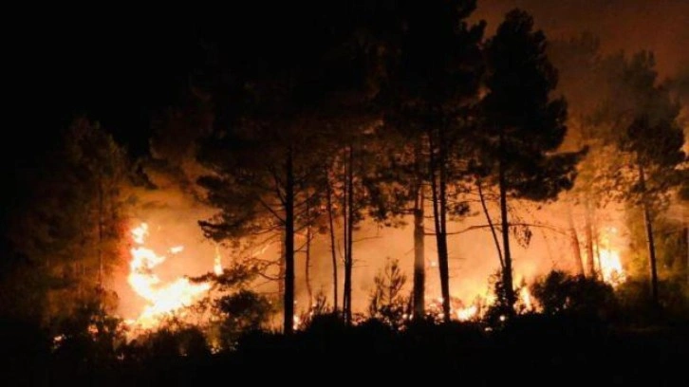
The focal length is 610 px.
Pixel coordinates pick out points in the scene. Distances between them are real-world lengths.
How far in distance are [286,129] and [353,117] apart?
1965 mm

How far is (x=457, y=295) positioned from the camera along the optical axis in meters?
30.7

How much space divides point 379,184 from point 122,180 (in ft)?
42.4

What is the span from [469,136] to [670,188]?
31.2 ft

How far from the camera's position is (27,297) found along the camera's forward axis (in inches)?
765

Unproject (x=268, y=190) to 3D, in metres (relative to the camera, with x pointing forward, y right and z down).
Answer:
(17.42, -2.17, -0.09)

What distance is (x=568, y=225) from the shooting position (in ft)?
87.4

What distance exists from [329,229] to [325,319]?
36.1 feet

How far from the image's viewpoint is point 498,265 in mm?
31484

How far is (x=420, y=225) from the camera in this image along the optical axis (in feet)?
64.6

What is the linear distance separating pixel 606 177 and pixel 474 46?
8.75 m

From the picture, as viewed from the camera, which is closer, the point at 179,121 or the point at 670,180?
the point at 670,180

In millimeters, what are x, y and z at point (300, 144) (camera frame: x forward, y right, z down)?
(16594, -1192, -1320)

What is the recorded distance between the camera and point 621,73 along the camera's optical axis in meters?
27.0

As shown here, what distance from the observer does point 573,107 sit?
1098 inches

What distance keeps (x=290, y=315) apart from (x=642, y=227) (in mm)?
15737

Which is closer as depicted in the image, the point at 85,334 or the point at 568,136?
the point at 85,334

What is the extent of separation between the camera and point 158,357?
1290cm

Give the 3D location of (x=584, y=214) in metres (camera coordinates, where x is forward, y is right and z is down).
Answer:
(25.78, 10.05, 0.90)

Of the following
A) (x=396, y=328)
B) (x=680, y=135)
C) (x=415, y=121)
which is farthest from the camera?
(x=680, y=135)

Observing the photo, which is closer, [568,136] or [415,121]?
[415,121]

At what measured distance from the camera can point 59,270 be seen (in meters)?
26.5

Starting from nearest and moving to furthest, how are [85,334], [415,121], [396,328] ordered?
1. [396,328]
2. [85,334]
3. [415,121]
